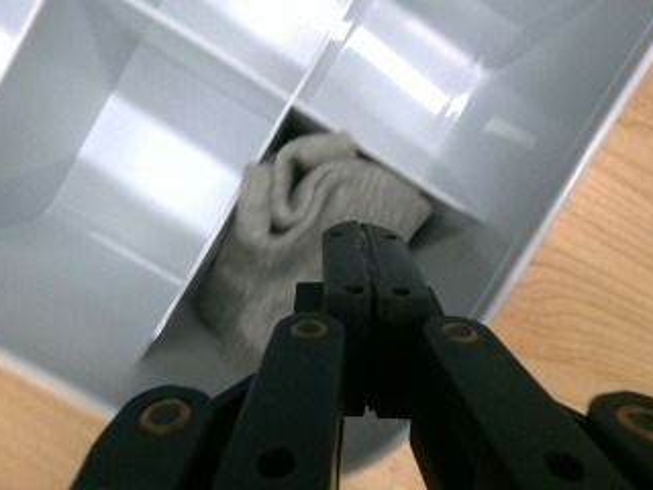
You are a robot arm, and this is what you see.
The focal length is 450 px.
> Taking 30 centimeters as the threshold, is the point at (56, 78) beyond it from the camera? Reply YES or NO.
NO
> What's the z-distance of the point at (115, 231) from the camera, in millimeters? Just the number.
161
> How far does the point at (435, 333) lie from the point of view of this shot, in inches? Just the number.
2.8
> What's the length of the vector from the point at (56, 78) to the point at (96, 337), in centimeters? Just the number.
7.3
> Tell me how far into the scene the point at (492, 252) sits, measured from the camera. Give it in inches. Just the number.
4.2
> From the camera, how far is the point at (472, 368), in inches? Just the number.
2.4
